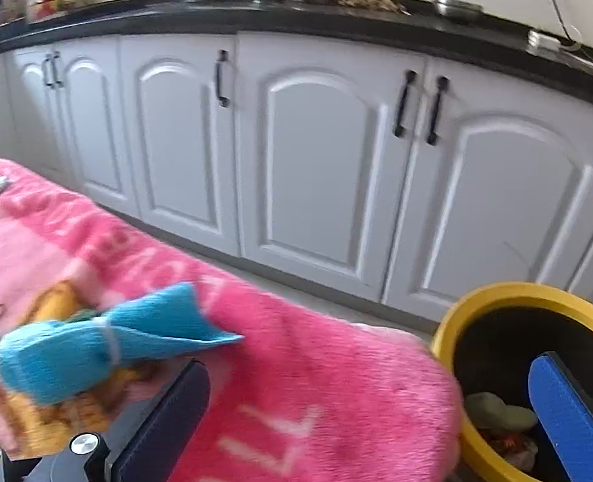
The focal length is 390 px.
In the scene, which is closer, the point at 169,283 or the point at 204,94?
the point at 169,283

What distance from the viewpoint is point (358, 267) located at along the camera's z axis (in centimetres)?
91.1

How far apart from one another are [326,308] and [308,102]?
0.54 metres

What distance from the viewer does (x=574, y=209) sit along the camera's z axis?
0.59m

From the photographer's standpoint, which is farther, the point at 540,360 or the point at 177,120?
the point at 177,120

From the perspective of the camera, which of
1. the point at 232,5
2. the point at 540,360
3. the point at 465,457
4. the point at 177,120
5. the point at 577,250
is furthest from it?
the point at 177,120

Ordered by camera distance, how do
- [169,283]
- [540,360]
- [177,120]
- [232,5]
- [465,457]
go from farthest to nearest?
[177,120], [232,5], [169,283], [465,457], [540,360]

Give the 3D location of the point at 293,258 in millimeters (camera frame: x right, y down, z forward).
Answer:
(-7, 44, 994)

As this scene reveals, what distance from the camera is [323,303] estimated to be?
1.04 metres

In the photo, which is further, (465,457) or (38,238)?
(38,238)

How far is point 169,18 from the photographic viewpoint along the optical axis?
30.01 inches

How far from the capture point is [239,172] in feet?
3.02

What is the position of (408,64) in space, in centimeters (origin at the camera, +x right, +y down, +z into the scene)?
(18.2, -30.7, 61.0)

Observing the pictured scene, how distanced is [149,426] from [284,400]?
167 mm

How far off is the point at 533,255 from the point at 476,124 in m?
0.29

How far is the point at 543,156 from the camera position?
57.5 cm

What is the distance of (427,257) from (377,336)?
56.9cm

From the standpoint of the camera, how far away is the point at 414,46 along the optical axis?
0.58 metres

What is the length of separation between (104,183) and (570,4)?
1.55 m

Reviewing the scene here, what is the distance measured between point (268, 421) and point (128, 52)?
98.8 cm

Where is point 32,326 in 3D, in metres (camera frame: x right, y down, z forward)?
(-0.176, 0.052, 0.211)

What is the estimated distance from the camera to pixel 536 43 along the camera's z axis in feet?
2.29

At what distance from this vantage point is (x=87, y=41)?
926 millimetres
